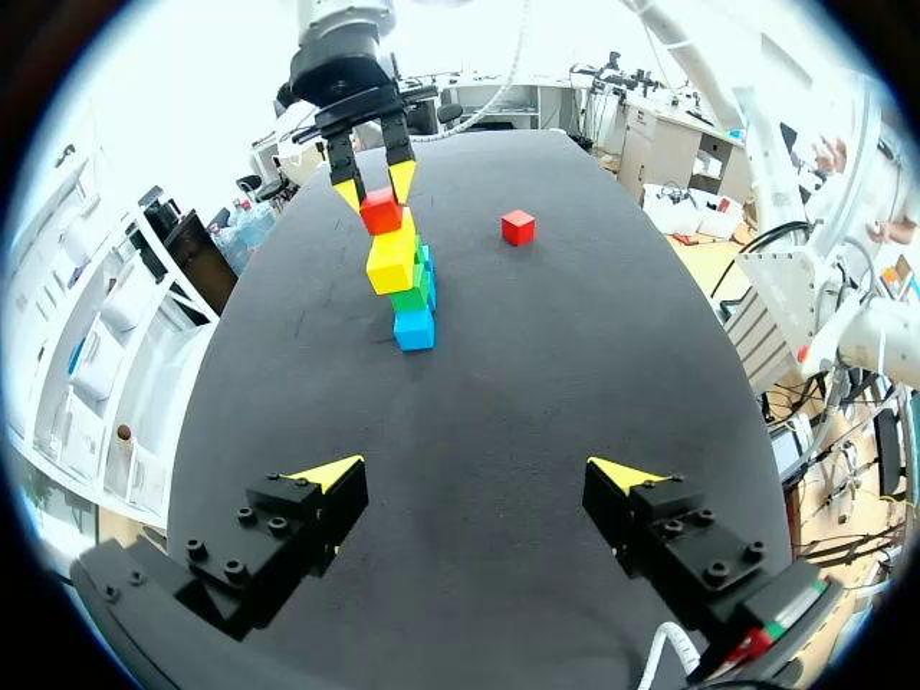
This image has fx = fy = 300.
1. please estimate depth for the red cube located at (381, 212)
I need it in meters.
I'd estimate 0.228 m.
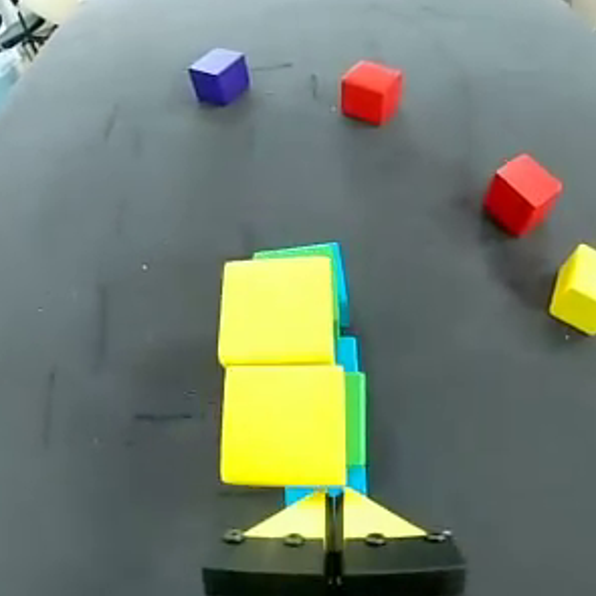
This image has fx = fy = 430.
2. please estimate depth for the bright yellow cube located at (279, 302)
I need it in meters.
I'd estimate 0.116 m.
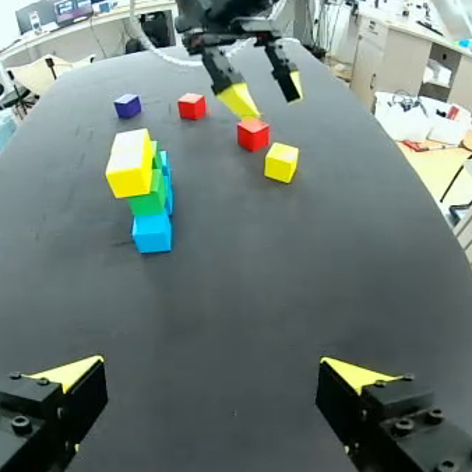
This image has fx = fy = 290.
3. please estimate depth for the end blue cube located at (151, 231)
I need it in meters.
I'd estimate 0.261 m.
